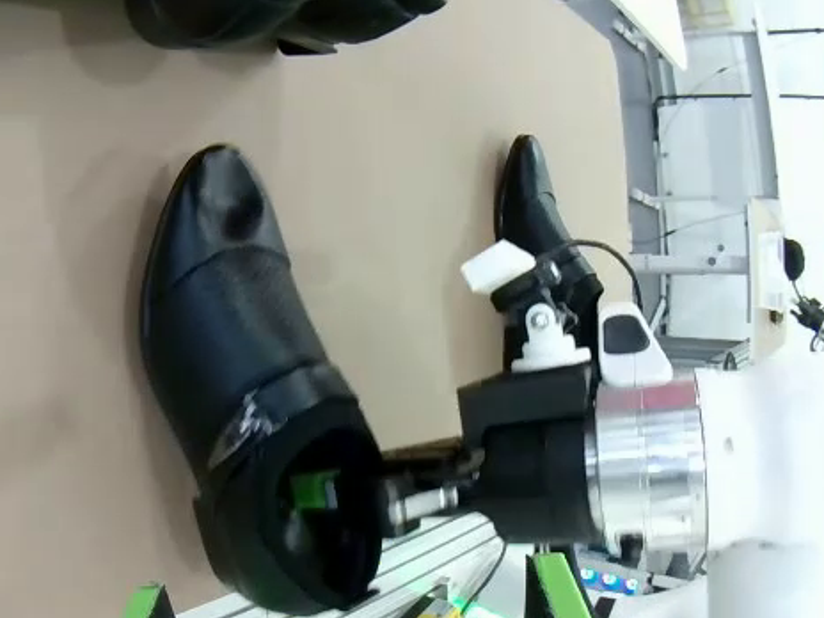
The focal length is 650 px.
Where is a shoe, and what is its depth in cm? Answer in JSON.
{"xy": [265, 416], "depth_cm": 31.7}
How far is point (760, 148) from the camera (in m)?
3.147
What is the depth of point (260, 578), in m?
0.325
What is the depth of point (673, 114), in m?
3.571
